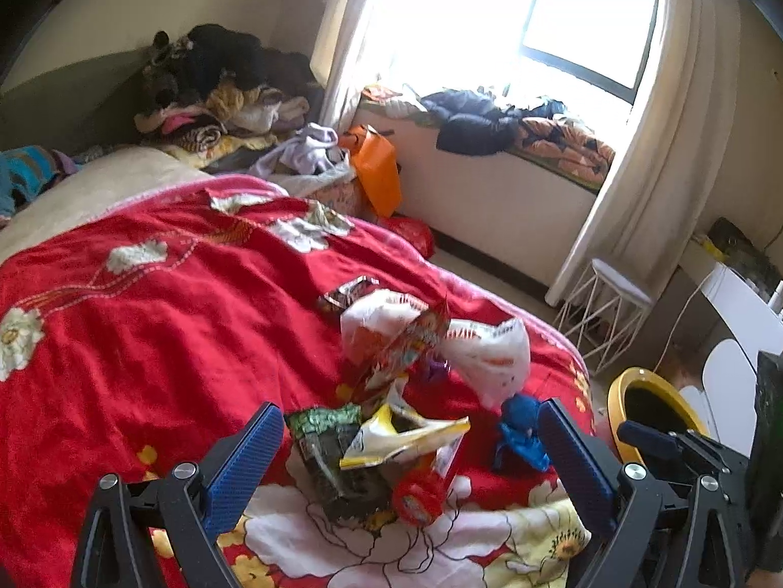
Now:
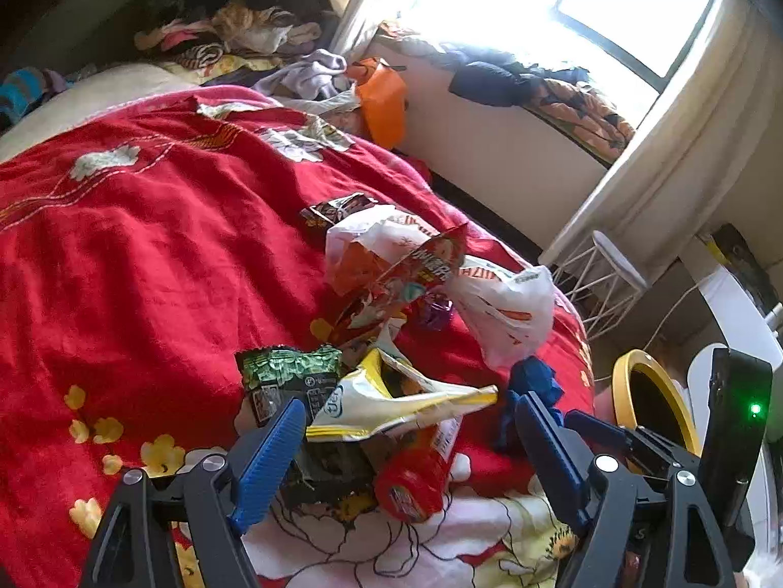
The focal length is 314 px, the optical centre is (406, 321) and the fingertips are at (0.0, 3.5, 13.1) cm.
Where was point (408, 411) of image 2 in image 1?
[408, 442]
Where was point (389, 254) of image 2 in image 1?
[389, 331]
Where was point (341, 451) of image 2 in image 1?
[365, 475]
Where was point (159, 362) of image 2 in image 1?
[223, 425]
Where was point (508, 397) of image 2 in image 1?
[500, 429]
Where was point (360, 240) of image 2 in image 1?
[365, 324]
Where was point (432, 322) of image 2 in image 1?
[433, 378]
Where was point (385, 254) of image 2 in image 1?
[386, 332]
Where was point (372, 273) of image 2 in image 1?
[378, 346]
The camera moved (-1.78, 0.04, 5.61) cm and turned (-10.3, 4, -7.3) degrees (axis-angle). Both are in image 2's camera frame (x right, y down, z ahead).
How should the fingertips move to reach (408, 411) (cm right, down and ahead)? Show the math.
Match in image 1: (408, 442)
Lens distortion: small
Without the rotation = (408, 442) rotated by (10.3, -4, 7.3) degrees = (375, 379)
Parallax in x = 375 - 408 = -33 px
Pixels from centre = 375 - 406 = -31 px
Depth = (focal length * move right - pixels from centre * move ahead) / parallax = (314 * (-1.78) - (-31) * 5.61) / (-33) = (-558.92 - (-173.91)) / (-33) = -385.01 / (-33) = 11.7 cm
Right of the camera = (x - centre x) * depth / focal length = (408 - 406) * 11.7 / 314 = 0.1 cm
Down from the camera = (y - centre y) * depth / focal length = (411 - 321) * 11.7 / 314 = 3.4 cm
From the fingertips = (right, down, depth) - fingertips = (0.1, 3.4, 11.7) - (0.0, 3.5, 13.1) = (0.1, -0.1, -1.4) cm
Between the fingers? yes
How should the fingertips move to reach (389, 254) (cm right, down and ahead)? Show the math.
Match in image 1: (389, 331)
Lens distortion: small
Without the rotation = (389, 331) rotated by (10.3, -4, 7.3) degrees = (369, 271)
Parallax in x = 369 - 389 = -20 px
Pixels from centre = 369 - 406 = -37 px
Depth = (focal length * move right - pixels from centre * move ahead) / parallax = (314 * (-1.78) - (-37) * 5.61) / (-20) = (-558.92 - (-207.57)) / (-20) = -351.35 / (-20) = 17.6 cm
Right of the camera = (x - centre x) * depth / focal length = (389 - 406) * 17.6 / 314 = -1.0 cm
Down from the camera = (y - centre y) * depth / focal length = (254 - 321) * 17.6 / 314 = -3.8 cm
From the fingertips = (right, down, depth) - fingertips = (-1.0, -3.8, 17.6) - (0.0, 3.5, 13.1) = (-1.0, -7.3, 4.5) cm
Between the fingers? no
